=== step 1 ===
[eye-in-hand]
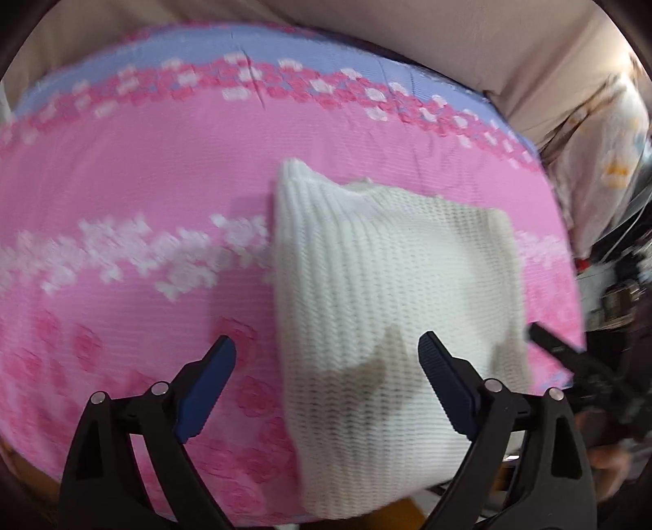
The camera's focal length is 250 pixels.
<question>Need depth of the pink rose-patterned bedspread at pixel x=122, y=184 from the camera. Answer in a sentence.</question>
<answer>Relative to the camera, the pink rose-patterned bedspread at pixel x=122, y=184 sits at a depth of 0.175 m.</answer>
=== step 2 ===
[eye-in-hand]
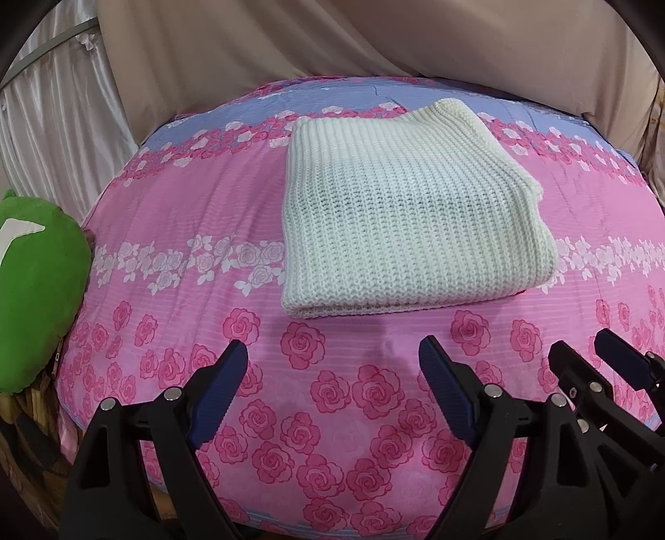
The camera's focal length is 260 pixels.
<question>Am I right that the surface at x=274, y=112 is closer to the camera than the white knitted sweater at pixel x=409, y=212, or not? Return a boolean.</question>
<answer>false</answer>
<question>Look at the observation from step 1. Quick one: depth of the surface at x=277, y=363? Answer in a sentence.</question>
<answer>The surface at x=277, y=363 has a depth from the camera of 0.174 m.</answer>
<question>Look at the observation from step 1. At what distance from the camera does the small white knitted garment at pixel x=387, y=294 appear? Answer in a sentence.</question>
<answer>The estimated depth of the small white knitted garment at pixel x=387, y=294 from the camera is 0.138 m.</answer>
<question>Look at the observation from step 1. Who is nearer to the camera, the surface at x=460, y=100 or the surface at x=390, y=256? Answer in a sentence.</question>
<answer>The surface at x=460, y=100 and the surface at x=390, y=256 differ in depth, and the closer of them is the surface at x=390, y=256.</answer>
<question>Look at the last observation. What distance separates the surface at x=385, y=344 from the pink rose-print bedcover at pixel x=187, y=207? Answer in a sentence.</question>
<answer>The estimated distance from the pink rose-print bedcover at pixel x=187, y=207 to the surface at x=385, y=344 is 0.296 m.</answer>
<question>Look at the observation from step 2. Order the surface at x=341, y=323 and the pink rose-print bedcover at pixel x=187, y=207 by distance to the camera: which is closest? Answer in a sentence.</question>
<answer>Of the surface at x=341, y=323 and the pink rose-print bedcover at pixel x=187, y=207, the lower depth value goes to the surface at x=341, y=323.</answer>
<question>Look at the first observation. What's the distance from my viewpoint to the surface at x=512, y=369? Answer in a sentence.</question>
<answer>The camera sees the surface at x=512, y=369 at a depth of 0.157 m.</answer>
